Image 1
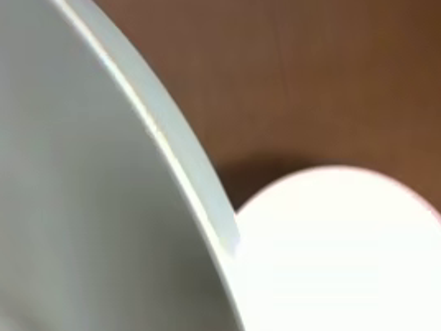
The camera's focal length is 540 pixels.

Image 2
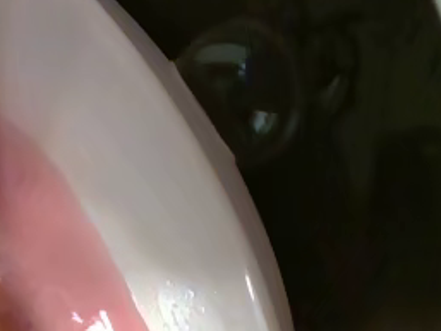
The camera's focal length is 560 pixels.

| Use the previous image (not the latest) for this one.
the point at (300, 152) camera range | 12.6 inches |
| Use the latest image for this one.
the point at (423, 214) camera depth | 3.3 inches |
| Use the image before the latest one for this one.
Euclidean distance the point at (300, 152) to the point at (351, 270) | 3.0 inches |
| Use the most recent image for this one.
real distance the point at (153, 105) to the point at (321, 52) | 1.2 inches |
